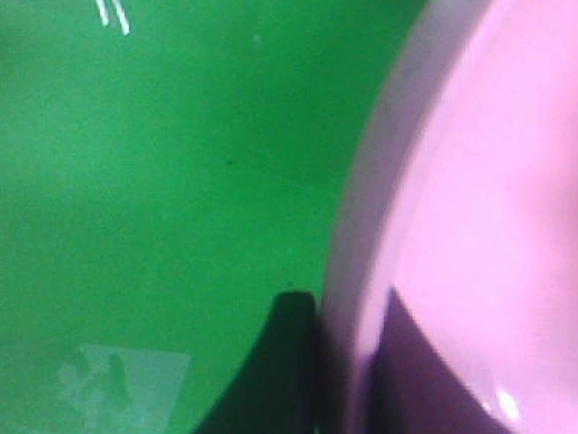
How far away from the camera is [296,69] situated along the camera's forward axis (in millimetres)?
203

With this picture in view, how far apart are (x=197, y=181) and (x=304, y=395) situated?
122 mm

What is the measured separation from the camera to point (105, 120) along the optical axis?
0.186 metres

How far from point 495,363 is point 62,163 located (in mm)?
111

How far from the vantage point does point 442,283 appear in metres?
0.123

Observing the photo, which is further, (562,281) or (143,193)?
(143,193)

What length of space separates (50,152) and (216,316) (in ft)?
0.231

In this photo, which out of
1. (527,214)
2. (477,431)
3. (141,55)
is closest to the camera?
(477,431)

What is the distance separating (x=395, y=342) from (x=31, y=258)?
0.402 feet

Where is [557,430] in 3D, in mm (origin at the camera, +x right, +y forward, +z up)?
(50, 145, -40)

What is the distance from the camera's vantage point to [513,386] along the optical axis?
0.138m

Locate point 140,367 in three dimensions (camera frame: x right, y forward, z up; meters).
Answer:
(-0.042, 0.223, -0.042)

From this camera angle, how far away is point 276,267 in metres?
0.229

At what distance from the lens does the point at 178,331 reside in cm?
22.2

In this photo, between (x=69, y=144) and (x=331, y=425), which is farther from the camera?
(x=69, y=144)

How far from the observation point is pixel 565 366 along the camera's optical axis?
14.3 centimetres

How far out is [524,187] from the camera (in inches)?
5.09

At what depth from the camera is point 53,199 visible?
7.46 inches

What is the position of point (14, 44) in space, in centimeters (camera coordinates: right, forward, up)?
(-6.1, 16.9, 3.8)

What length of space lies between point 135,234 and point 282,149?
0.151 ft

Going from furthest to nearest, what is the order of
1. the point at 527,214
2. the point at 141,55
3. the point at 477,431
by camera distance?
the point at 141,55, the point at 527,214, the point at 477,431

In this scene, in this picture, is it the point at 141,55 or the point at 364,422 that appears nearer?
the point at 364,422
